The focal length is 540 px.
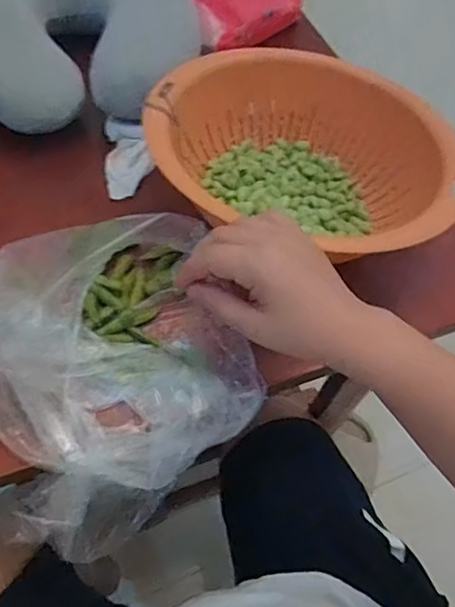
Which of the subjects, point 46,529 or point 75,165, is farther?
point 75,165

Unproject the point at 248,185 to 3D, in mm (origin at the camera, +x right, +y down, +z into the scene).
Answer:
(19, -114, 519)

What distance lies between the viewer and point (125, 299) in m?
0.451

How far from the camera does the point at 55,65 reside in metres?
0.538

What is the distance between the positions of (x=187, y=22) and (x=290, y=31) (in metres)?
0.191

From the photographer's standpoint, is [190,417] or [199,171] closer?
[190,417]

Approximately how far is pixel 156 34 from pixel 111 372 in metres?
0.354

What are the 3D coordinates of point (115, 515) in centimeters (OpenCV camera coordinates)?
(-9.4, 17.7, 44.1)

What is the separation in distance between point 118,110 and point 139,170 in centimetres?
6.1

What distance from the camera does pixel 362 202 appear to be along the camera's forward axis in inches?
21.01

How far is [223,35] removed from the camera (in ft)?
1.993

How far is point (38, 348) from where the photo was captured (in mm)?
390

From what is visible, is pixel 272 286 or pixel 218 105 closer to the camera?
pixel 272 286

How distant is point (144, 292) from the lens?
45.8cm

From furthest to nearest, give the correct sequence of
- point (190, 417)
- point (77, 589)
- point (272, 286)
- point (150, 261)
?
point (77, 589) → point (150, 261) → point (190, 417) → point (272, 286)

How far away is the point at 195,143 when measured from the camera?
1.731 feet

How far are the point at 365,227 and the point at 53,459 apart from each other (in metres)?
0.342

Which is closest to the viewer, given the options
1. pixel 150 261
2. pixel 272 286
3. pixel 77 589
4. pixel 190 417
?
pixel 272 286

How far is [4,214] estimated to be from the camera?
0.523 metres

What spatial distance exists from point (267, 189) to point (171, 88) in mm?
126

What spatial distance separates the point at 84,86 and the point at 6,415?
0.339 meters

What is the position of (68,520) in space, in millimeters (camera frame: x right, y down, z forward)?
(-121, 164, 398)

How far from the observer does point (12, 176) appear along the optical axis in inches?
21.54
